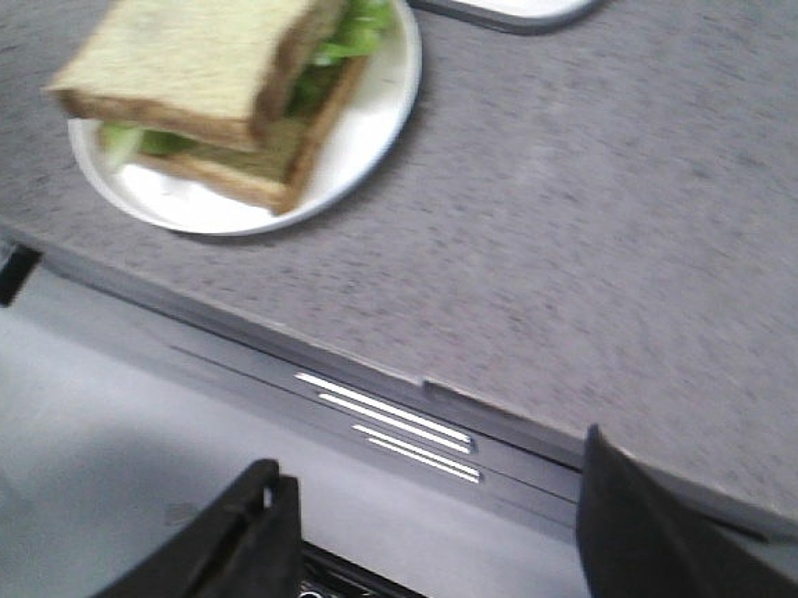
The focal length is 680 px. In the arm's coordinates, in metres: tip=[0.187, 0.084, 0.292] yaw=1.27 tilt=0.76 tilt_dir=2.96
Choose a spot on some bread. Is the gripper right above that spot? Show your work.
Bread: pixel (135, 72)
Going straight down, the gripper lands at: (517, 591)
Error right in the picture ≈ -0.143 m
Error up in the picture ≈ 0.206 m
Picture right, in the arm's axes = (cos(yaw), sin(yaw)) = (cos(1.27), sin(1.27)) = (0.296, 0.955)
Picture up, in the arm's axes = (-sin(yaw), cos(yaw)) = (-0.955, 0.296)
Move = error right × picture right + error up × picture up = -0.143 × (0.296, 0.955) + 0.206 × (-0.955, 0.296) = (-0.239, -0.076) m
Target = tip + move = (0.187, 0.084) + (-0.239, -0.076) = (-0.052, 0.008) m
Distance to move = √((-0.239)² + (-0.076)²) = 0.251 m
Lined up (within 0.02 m)? 0.251 ≥ 0.02, so no
